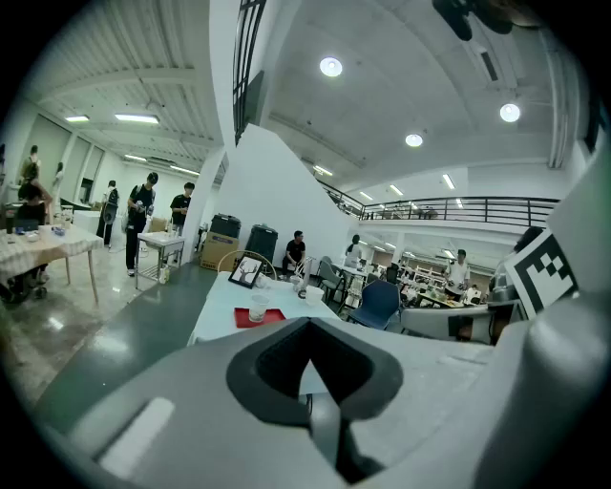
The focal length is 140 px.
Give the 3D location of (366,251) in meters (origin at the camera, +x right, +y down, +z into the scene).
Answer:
(2.274, 0.184, 5.391)

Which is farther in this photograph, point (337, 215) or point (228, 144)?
point (337, 215)

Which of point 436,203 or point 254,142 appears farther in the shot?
point 436,203

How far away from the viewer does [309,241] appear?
401.4 centimetres

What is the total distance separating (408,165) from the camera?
392.9cm

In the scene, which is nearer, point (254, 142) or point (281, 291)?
point (281, 291)

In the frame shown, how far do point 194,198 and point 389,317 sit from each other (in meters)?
3.526

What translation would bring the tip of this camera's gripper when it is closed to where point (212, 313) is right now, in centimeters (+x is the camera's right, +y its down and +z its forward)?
(-34.9, 18.7, 32.6)

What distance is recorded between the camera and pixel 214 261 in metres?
2.433

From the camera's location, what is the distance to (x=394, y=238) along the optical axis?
469.8 centimetres

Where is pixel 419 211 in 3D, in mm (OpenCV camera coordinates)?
(3891, -1235, 4220)

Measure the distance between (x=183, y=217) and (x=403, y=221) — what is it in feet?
19.189

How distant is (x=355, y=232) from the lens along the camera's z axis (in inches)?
217.86

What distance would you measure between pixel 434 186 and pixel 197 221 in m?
6.763

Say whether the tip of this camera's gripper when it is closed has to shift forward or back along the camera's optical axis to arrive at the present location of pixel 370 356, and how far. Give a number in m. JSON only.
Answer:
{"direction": "back", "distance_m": 0.054}

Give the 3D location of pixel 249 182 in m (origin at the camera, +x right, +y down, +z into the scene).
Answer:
(-1.399, -1.547, 3.176)

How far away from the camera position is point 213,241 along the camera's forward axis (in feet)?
7.839

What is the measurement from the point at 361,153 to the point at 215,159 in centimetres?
515.8

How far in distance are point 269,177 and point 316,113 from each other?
2991mm

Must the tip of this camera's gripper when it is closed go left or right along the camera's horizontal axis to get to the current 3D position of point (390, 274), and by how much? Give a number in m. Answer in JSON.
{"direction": "right", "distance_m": 2.157}

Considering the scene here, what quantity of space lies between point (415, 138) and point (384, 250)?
385.3 centimetres

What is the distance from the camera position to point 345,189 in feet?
19.627

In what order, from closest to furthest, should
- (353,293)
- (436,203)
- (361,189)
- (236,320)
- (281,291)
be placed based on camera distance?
(236,320) → (281,291) → (353,293) → (436,203) → (361,189)

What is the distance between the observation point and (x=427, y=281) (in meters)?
3.637

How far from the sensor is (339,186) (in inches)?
245.79

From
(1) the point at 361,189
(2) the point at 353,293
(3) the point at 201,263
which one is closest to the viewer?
(2) the point at 353,293

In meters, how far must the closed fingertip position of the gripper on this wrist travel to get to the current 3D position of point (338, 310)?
2.529
